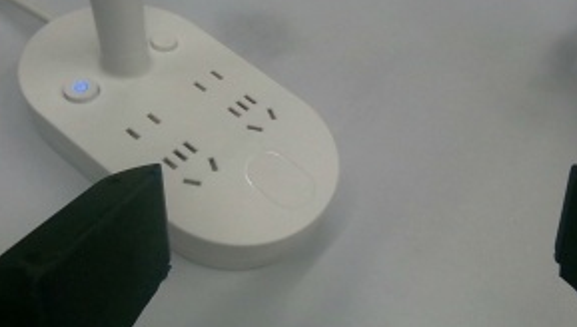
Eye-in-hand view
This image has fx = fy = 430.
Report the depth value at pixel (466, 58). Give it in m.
roughly 0.337 metres
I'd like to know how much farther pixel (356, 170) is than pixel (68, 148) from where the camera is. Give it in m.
roughly 0.045 metres
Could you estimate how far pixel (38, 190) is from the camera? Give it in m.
roughly 0.218 metres
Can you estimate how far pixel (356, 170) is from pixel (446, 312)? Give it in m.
roughly 0.092 metres
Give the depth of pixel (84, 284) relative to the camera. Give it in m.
roughly 0.069 metres
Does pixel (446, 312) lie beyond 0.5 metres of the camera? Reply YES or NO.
NO
